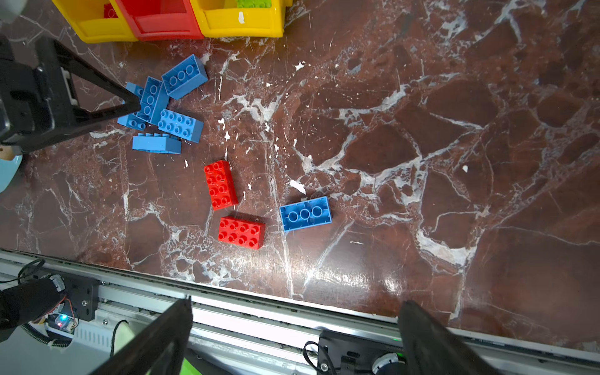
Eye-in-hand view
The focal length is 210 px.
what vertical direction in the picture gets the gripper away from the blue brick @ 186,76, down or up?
down
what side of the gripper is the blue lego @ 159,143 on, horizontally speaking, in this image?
left
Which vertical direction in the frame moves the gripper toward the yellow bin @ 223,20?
up
